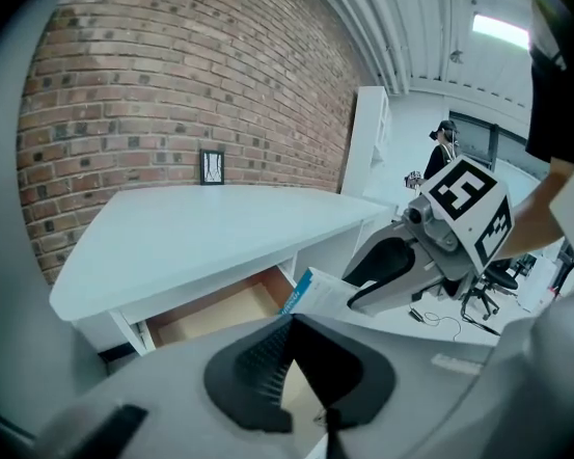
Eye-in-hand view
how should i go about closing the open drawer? push its front in gently
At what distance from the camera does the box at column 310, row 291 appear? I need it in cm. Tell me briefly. The camera is 15.1 cm from the box at column 310, row 291.
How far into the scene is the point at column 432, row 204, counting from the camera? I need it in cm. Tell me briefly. Approximately 12.7 cm.
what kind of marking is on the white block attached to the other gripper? it has black and white square marker patterns on its faces.
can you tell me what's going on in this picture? a wide-angle view of a room with a brick wall, a white table with an open drawer, a gripper holding a white and blue item, and a person in a cap in the background.
